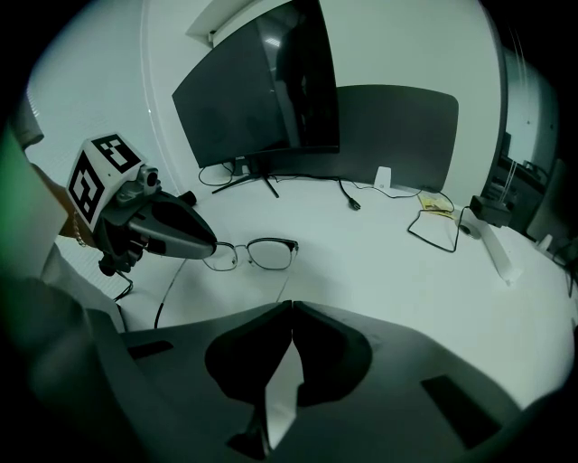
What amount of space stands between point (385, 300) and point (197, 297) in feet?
0.793

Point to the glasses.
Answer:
(262, 253)

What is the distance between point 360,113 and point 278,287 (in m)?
0.401

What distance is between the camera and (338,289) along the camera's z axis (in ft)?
0.486

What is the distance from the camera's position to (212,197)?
47.6cm

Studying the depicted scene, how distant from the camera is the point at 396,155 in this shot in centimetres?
26.0

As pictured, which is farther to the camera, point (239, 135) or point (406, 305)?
point (239, 135)

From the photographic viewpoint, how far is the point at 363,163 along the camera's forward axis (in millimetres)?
322

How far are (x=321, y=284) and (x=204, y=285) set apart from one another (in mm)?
169

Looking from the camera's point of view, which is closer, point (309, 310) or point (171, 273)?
point (309, 310)

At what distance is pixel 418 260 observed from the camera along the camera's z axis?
0.494ft

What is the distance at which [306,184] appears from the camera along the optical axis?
1.348ft

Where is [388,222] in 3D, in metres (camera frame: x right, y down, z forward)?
(0.181, -0.021, 0.223)

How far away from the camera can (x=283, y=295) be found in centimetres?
15.5

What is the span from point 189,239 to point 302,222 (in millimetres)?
186

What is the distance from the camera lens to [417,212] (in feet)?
0.751

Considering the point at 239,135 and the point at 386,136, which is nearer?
the point at 386,136

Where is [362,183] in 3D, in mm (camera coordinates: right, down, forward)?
(208, -146, 362)
